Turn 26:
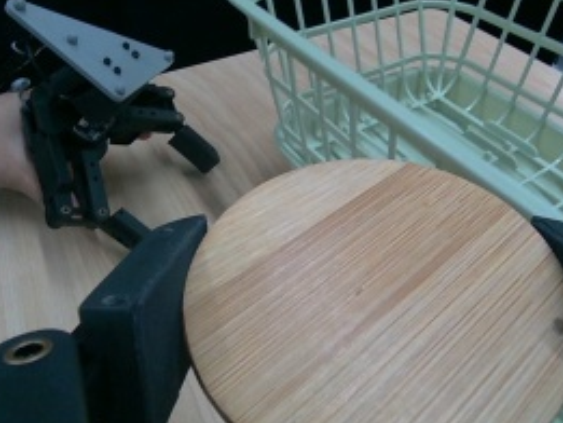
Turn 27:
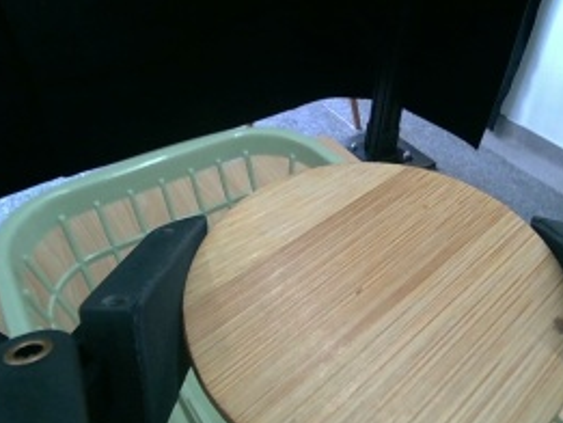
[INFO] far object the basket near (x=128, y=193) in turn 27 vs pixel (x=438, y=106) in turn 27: pixel (x=438, y=106) in turn 27
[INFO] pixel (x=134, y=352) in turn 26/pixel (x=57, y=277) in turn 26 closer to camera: pixel (x=134, y=352) in turn 26
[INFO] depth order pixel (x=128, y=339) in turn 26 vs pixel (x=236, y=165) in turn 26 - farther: pixel (x=236, y=165) in turn 26
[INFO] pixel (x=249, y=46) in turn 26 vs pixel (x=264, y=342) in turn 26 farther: pixel (x=249, y=46) in turn 26
